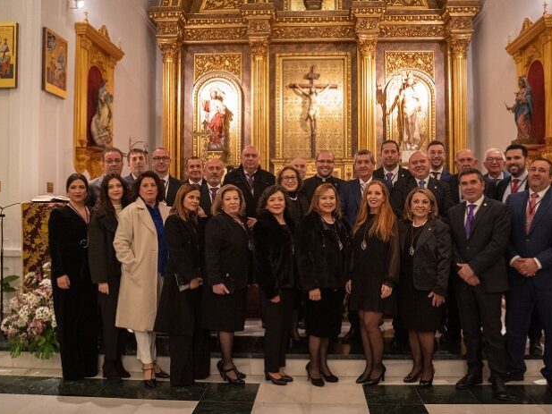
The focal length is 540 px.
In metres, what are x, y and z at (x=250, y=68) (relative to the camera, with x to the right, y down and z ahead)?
(-0.52, -2.90, 11.40)

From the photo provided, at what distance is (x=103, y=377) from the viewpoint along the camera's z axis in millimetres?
4679

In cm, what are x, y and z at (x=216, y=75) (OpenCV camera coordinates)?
(-126, -277, 1149)

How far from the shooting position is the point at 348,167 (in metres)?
10.9

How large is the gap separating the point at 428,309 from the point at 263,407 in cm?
146

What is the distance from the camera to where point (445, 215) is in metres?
4.94

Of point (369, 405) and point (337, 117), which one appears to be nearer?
point (369, 405)

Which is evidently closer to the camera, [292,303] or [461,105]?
[292,303]

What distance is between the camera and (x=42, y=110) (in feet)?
22.0

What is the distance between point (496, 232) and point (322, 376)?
71.5 inches

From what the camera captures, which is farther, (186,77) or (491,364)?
(186,77)

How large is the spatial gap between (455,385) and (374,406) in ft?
2.71

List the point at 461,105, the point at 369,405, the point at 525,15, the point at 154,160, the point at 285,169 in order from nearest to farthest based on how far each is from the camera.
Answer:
the point at 369,405, the point at 285,169, the point at 154,160, the point at 525,15, the point at 461,105

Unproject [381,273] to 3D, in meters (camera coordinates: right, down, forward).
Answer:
(0.83, 0.52, 4.27)

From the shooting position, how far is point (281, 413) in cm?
388

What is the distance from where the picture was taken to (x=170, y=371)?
14.6 feet

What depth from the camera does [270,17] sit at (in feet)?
35.9

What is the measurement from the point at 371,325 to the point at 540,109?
554 cm

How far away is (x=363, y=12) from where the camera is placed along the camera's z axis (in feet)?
35.4

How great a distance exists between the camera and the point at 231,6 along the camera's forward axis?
11735mm

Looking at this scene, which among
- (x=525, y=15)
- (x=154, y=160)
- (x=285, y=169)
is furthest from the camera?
(x=525, y=15)

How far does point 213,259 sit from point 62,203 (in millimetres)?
2537

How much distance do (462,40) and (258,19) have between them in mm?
4135
